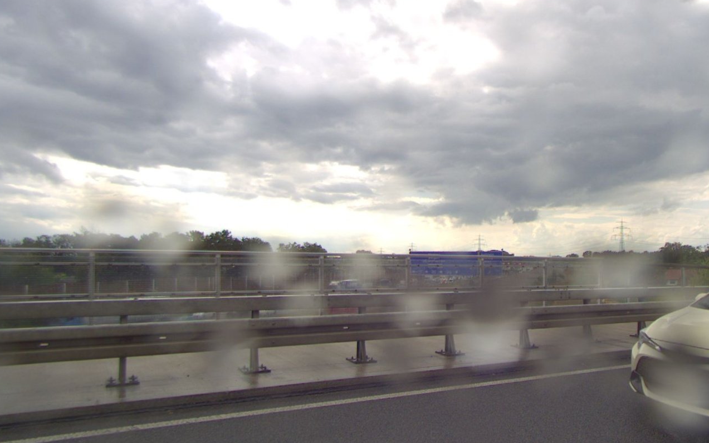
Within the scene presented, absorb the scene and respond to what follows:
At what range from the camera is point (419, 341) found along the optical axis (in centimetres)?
767

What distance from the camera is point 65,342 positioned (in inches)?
213

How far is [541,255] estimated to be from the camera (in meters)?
12.2

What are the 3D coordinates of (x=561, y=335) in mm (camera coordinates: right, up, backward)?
(3355, -1774, -8498)

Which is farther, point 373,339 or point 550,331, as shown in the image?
point 550,331

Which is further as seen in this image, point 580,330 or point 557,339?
point 580,330

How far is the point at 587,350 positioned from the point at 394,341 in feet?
9.10

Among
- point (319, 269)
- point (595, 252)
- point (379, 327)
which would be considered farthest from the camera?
point (595, 252)

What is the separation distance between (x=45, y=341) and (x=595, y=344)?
6759 millimetres

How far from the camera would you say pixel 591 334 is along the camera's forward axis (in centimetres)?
839

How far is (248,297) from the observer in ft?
20.7

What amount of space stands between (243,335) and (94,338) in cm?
138

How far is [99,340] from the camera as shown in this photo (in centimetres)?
548

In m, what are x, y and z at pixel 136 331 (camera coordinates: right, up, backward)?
(-2.13, -1.05, -5.67)

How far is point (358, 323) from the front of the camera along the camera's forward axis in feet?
21.8

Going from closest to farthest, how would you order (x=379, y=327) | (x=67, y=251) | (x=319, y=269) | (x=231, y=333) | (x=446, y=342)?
1. (x=231, y=333)
2. (x=379, y=327)
3. (x=446, y=342)
4. (x=67, y=251)
5. (x=319, y=269)

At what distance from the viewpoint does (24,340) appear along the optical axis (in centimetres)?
536

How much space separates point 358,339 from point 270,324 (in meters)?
1.18

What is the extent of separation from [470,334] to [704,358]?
3782mm

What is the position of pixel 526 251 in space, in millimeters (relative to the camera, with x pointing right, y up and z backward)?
(3933, -635, -12119)

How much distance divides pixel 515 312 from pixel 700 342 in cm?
270

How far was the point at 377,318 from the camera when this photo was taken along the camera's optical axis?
673 centimetres

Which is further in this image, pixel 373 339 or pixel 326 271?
pixel 326 271
